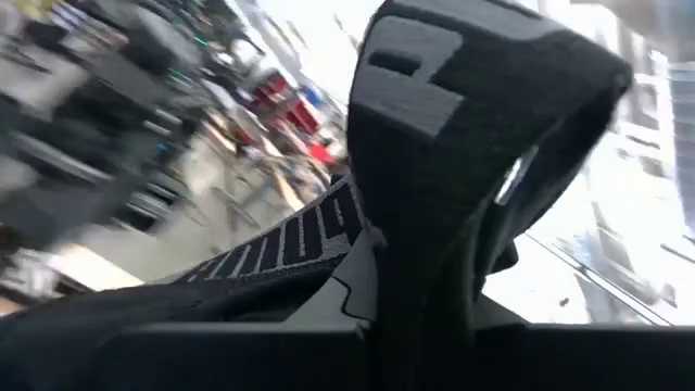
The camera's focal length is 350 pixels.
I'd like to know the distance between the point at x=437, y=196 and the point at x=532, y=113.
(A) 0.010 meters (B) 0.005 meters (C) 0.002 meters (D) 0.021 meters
(D) 0.021 meters
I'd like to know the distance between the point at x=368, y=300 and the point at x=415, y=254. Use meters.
0.012 meters
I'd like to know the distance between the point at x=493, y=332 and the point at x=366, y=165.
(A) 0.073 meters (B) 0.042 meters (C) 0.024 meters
(B) 0.042 meters
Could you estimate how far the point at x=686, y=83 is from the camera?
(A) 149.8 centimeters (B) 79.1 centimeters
(A) 149.8 centimeters
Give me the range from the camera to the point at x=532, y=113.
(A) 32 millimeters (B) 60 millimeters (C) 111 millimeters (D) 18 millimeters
(B) 60 millimeters
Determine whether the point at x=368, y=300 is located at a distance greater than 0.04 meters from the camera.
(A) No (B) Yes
(B) Yes
